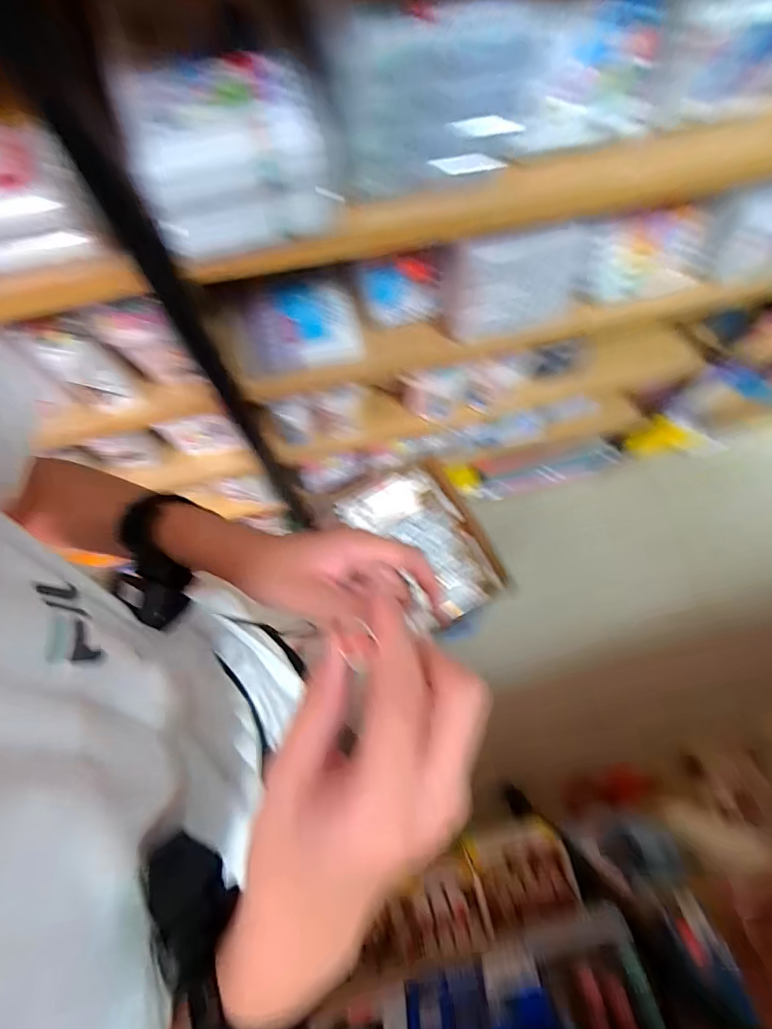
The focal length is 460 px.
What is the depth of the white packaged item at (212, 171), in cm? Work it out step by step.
Opposite edges: (203, 61), (251, 251)
Real span ~ 17.0 cm
Span in pixels = sqrt((251 - 203)**2 + (251 - 61)**2) = 196 px
Depth = focal length * real span / span in pixels = 460 * 17.0 / 196 = 39.9 cm
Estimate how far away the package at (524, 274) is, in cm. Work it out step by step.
Opposite edges: (441, 295), (585, 270)
Real span ~ 19.5 cm
Span in pixels = sqrt((585 - 441)**2 + (295 - 270)**2) = 146 px
Depth = focal length * real span / span in pixels = 460 * 19.5 / 146 = 61.4 cm
